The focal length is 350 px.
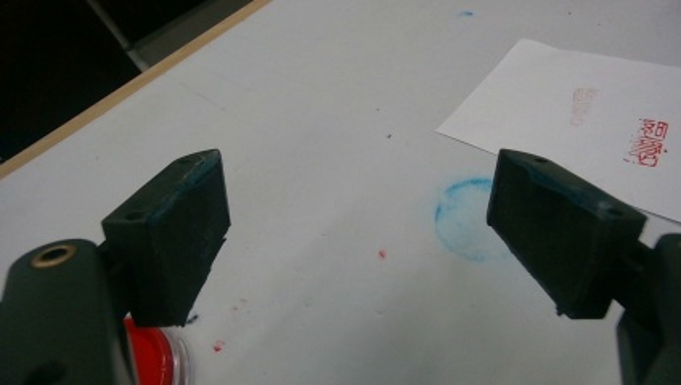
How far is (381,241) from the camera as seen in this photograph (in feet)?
0.586

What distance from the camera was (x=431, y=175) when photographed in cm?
19.6

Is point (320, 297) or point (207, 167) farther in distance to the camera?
point (320, 297)

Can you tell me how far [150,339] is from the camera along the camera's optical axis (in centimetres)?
16.5

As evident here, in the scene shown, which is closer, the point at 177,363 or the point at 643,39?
the point at 177,363

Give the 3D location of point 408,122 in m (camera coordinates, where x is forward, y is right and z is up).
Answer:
(0.228, 0.046, 0.046)

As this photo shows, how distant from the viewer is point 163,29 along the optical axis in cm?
149.4

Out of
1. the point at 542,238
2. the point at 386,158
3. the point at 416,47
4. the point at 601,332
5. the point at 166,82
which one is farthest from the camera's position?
the point at 166,82

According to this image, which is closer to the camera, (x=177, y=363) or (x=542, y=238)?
(x=542, y=238)

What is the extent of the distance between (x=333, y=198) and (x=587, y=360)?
136 mm

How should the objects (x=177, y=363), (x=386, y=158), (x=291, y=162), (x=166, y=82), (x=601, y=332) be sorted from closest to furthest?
(x=601, y=332)
(x=177, y=363)
(x=386, y=158)
(x=291, y=162)
(x=166, y=82)

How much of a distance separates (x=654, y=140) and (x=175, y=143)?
1.046 ft

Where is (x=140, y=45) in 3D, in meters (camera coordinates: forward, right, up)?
(1.450, -0.834, 0.616)

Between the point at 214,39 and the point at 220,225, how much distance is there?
39.8cm

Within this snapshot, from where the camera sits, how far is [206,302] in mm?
185

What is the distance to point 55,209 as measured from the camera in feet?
0.925

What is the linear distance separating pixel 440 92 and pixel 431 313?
0.153 m

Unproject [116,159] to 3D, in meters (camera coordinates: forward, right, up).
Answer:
(0.304, -0.196, 0.029)

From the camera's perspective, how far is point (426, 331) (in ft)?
0.477

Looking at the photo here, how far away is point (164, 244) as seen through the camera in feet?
0.236

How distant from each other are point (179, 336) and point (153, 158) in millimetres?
168

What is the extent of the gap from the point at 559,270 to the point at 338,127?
18.4cm

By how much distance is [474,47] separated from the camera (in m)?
0.259
